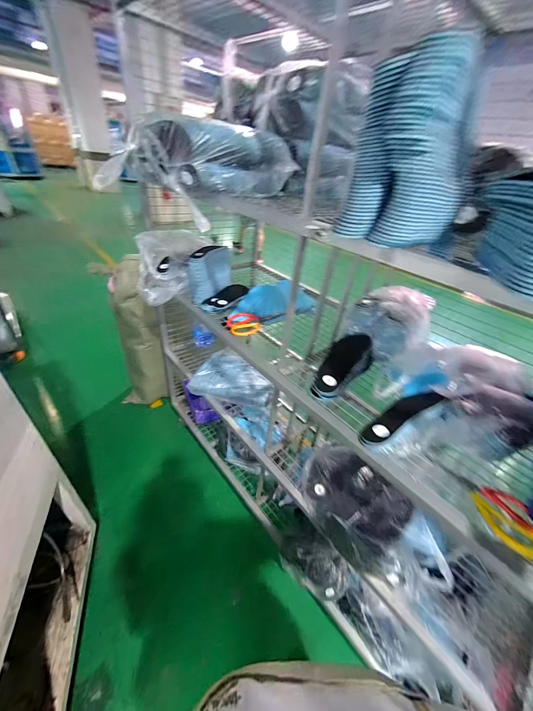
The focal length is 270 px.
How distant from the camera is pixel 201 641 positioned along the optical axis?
103.9 cm

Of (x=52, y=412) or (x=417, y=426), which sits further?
(x=52, y=412)

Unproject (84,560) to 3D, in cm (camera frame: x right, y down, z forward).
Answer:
(-63.6, 71.8, 94.5)

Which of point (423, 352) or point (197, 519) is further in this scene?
point (197, 519)

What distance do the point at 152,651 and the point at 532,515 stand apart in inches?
48.63

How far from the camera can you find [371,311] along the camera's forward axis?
753 millimetres

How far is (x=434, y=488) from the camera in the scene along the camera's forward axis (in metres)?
0.494

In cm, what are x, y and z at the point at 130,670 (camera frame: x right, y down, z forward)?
(-44.3, 102.8, 88.0)

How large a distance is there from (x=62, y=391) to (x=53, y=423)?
30.6 centimetres

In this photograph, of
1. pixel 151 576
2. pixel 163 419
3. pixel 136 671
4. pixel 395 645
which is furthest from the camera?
pixel 163 419

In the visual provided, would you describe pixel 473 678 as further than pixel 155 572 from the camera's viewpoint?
No

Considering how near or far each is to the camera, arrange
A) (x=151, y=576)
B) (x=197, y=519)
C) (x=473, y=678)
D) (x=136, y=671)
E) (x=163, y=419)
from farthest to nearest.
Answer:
(x=163, y=419) > (x=197, y=519) > (x=151, y=576) > (x=136, y=671) > (x=473, y=678)

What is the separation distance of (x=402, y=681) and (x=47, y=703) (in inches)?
37.39

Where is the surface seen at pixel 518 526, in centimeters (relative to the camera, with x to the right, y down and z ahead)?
(41.9, 28.4, 45.0)

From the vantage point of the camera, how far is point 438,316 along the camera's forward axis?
2.894 feet

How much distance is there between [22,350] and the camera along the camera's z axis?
74.81 inches

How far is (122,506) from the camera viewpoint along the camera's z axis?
1232mm

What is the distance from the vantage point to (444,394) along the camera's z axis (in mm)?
604

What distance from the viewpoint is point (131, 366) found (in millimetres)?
1541

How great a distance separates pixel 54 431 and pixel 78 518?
2.461 feet

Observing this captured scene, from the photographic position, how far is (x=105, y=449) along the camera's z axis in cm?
135.5

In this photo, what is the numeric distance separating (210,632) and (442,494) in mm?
1166

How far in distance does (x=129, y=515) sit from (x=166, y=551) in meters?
0.233
